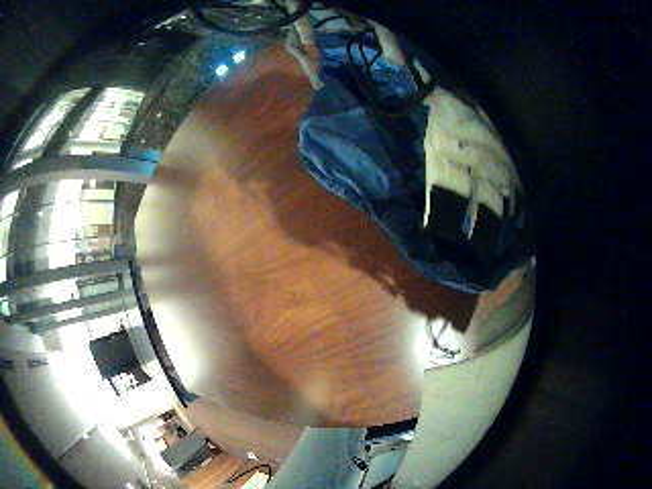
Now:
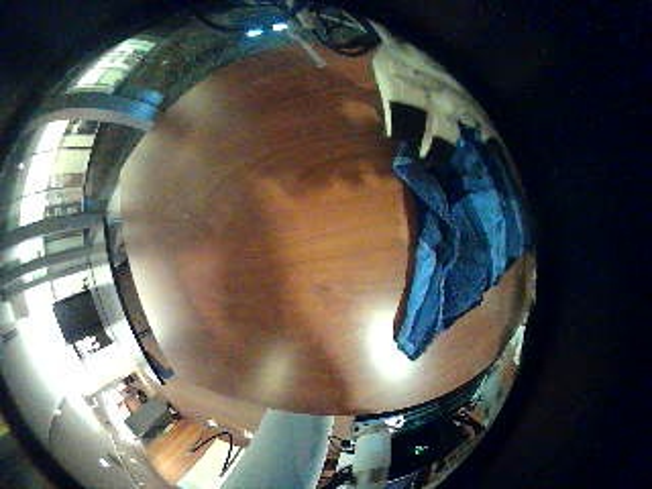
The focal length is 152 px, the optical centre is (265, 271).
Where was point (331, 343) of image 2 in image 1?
[266, 330]
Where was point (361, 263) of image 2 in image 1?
[263, 245]
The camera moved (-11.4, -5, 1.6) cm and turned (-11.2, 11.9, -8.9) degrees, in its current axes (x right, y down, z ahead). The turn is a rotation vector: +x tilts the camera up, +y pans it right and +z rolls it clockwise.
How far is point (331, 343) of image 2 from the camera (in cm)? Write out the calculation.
Match in image 1: (266, 330)
Lens distortion: too large to triangulate
Estimated depth: about 15.2 cm
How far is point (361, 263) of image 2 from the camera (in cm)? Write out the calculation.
Match in image 1: (263, 245)
Lens distortion: too large to triangulate
Estimated depth: about 12.4 cm
